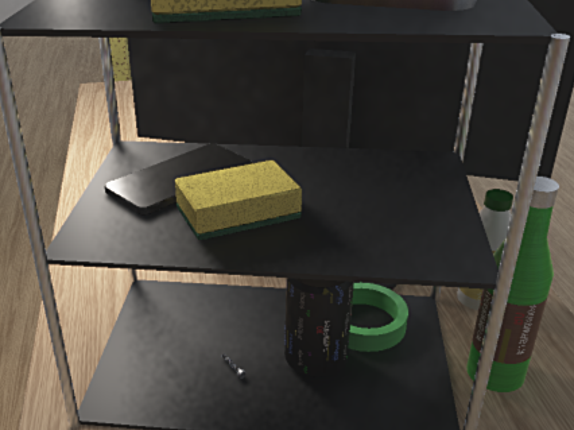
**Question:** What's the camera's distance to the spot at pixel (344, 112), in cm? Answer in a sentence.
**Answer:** The image puts the spot at pixel (344, 112) at a depth of 83.8cm.

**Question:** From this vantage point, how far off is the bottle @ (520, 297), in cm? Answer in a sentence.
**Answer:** The range from the camera to the bottle @ (520, 297) is 68.1cm.

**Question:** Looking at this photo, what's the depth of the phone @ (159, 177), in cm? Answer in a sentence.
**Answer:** Seen from the camera, the phone @ (159, 177) lies at a depth of 69.8cm.

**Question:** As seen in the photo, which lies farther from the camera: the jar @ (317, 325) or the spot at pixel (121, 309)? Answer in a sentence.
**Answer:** Of the jar @ (317, 325) and the spot at pixel (121, 309), the one farther from the camera is the spot at pixel (121, 309).

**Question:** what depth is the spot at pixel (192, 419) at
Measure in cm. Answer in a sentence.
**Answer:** The depth of the spot at pixel (192, 419) is 68.9cm.

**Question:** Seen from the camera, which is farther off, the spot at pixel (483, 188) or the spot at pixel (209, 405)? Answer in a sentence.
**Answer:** Of the spot at pixel (483, 188) and the spot at pixel (209, 405), the one sitting further away is the spot at pixel (483, 188).

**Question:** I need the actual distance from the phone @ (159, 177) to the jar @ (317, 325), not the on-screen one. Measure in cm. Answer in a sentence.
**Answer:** The actual distance between the phone @ (159, 177) and the jar @ (317, 325) is close to 21.9cm.

